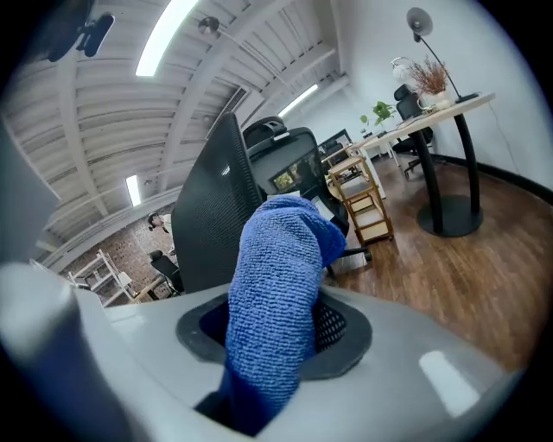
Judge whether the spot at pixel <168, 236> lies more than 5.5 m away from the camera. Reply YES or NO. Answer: NO.
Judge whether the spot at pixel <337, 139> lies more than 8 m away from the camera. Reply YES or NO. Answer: NO.
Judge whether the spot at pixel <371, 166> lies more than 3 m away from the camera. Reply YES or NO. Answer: NO.
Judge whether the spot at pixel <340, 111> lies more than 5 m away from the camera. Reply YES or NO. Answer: NO.
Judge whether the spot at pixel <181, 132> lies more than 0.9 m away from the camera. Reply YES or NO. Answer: YES.
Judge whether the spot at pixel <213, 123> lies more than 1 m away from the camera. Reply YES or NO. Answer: YES.
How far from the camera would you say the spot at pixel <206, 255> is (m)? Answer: Depth: 0.27 m.
